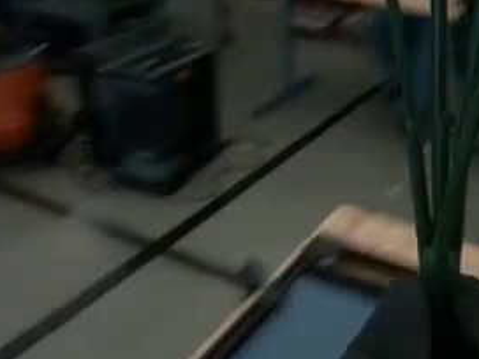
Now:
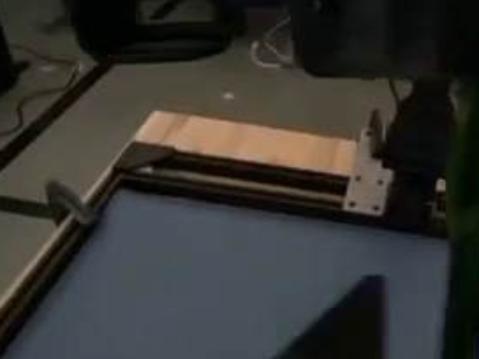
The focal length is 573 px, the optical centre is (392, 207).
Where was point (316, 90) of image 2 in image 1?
[477, 196]
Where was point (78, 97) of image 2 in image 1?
[266, 175]
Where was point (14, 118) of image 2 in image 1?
[214, 186]
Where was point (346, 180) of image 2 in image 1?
out of view
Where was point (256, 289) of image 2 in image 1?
out of view
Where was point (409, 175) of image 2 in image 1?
out of view
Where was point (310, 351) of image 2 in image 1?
on the gripper
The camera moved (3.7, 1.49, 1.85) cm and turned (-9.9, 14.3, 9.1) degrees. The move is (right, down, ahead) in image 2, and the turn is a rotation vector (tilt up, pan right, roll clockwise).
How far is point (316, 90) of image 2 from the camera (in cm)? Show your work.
Same point in image 1: (477, 196)
Lens distortion: small
Corrected for the turn = (477, 196) rotated by (9.9, -14.3, -9.1) degrees = (323, 94)
Shift in x = 323 - 316 = 7 px, too small to triangulate
Depth by eye ~ 271.7 cm
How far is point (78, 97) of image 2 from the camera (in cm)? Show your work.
Same point in image 1: (266, 175)
Lens distortion: small
Corrected for the turn = (266, 175) rotated by (9.9, -14.3, -9.1) degrees = (86, 101)
Shift in x = 86 - 78 = 8 px, too small to triangulate
Depth by eye ~ 242.7 cm
